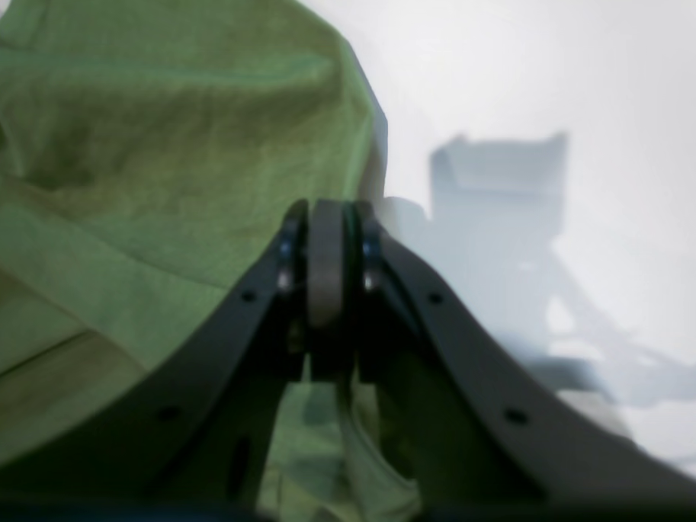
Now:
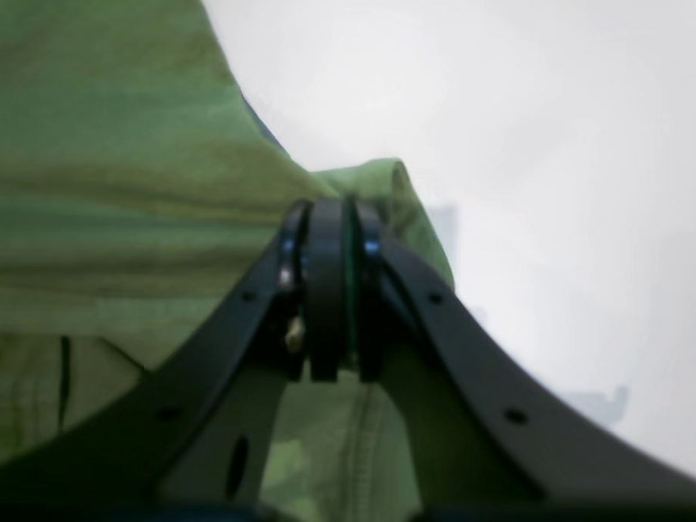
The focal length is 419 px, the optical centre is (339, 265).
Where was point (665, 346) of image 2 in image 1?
out of view
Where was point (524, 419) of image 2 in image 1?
on the gripper
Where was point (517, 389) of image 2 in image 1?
on the gripper
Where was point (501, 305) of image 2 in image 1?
out of view
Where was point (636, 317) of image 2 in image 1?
out of view
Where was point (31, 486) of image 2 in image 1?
on the gripper
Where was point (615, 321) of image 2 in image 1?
out of view
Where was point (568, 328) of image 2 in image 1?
out of view
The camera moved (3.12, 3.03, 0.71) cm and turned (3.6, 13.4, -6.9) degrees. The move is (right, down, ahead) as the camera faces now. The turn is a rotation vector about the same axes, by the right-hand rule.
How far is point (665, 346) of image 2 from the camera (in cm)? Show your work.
Same point in image 1: out of view, so can't triangulate
Depth ≈ 15.2 cm
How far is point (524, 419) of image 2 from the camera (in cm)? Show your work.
Same point in image 1: it moves with the camera, so can't triangulate
Depth ≈ 5.8 cm
